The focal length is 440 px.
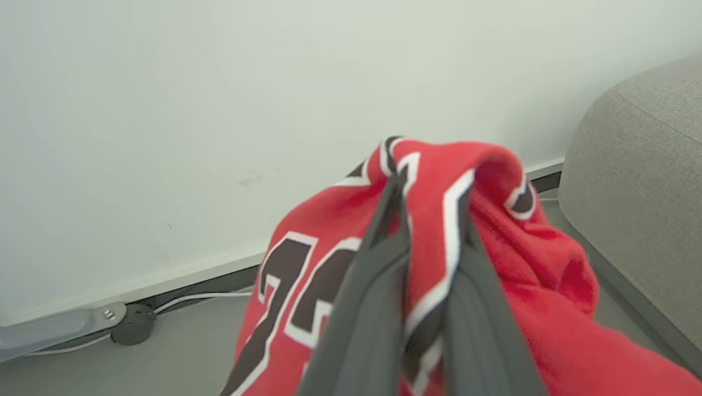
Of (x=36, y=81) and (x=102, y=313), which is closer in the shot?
(x=36, y=81)

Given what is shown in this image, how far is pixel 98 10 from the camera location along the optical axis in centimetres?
44.1

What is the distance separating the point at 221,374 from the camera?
615 millimetres

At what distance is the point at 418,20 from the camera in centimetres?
54.2

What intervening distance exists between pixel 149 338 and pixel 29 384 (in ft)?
0.50

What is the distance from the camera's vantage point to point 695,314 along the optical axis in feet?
1.44

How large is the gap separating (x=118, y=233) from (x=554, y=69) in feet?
2.20

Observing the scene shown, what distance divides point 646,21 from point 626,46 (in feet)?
0.16

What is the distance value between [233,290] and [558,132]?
60.1 cm

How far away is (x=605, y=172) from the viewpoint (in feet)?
1.72

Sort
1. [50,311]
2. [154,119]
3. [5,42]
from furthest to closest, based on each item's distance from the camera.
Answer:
[50,311] > [154,119] > [5,42]

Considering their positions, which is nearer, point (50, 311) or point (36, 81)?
point (36, 81)

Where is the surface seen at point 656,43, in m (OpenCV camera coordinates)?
(0.523, -0.263, 0.673)

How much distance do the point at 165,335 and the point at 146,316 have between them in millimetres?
37

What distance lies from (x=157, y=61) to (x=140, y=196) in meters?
0.18

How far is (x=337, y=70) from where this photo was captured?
0.55 meters

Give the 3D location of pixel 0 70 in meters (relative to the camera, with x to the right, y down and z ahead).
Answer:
(-0.343, -0.125, 0.449)

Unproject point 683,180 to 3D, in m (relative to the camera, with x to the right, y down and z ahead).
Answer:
(0.350, -0.016, 0.422)

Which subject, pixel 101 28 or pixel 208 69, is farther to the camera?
pixel 208 69

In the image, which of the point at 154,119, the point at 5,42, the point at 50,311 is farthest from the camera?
the point at 50,311

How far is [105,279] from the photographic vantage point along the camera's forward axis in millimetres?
641

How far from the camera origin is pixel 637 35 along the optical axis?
0.65m

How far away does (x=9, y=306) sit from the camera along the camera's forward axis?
614 mm
